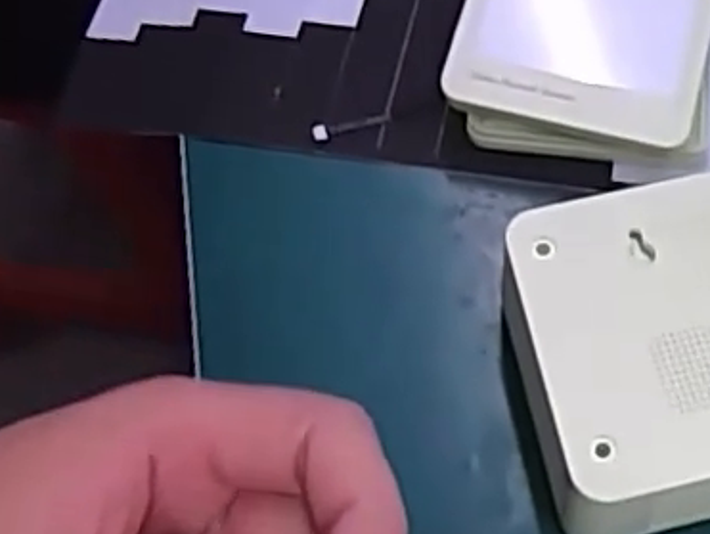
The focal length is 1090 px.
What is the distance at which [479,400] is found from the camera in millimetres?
403

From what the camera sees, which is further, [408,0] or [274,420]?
[408,0]

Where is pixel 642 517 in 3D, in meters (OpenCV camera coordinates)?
(0.095, 0.082, 0.359)

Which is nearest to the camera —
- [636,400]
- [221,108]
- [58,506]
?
[58,506]

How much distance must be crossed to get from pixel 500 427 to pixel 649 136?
0.12 metres

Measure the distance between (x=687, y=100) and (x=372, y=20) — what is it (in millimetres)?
156

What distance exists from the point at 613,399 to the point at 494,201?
0.12m

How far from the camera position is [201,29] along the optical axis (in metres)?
0.49

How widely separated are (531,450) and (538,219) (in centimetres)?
8.0

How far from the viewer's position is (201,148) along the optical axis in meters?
0.47

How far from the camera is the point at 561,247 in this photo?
362 millimetres

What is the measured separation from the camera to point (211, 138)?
46.7 centimetres

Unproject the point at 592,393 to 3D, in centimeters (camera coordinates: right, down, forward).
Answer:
(7.4, 4.0, 34.0)

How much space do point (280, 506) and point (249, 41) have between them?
29.3 cm

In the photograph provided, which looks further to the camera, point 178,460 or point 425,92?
point 425,92

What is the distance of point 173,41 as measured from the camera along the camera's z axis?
0.49 metres

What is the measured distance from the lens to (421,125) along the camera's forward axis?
449mm

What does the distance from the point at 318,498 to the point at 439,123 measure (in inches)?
10.03

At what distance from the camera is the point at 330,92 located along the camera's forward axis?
1.513 feet

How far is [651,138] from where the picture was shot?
40.2cm

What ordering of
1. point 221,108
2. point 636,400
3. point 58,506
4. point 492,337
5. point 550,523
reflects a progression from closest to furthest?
point 58,506
point 636,400
point 550,523
point 492,337
point 221,108

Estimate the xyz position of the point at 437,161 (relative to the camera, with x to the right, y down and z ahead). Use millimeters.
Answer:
(34, -43, 447)

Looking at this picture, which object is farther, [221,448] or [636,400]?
[636,400]
